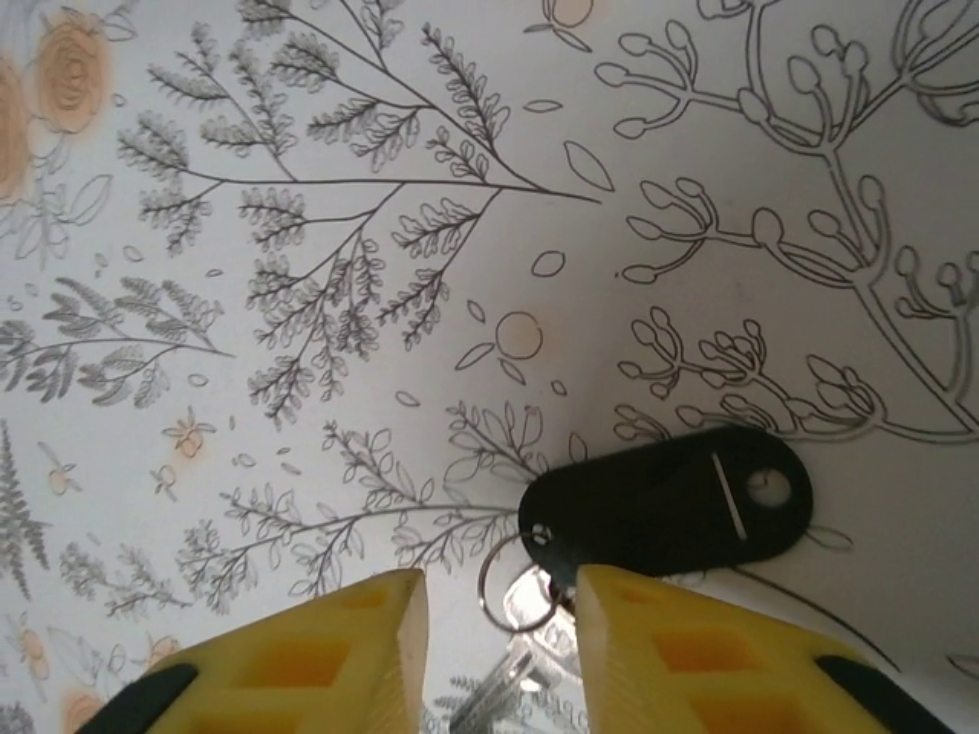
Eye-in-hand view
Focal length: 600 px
**Question:** Position of the key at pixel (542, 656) w.r.t. the fingertips, camera axes x right, y up, z backward, in meters.
**Answer:** (0.008, -0.021, -0.022)

**Question:** What is the 3D position of the black oblong tag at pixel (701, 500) relative to the camera, given as x, y, z in meters with axes x right, y up, z backward?
**Answer:** (0.034, -0.022, -0.097)

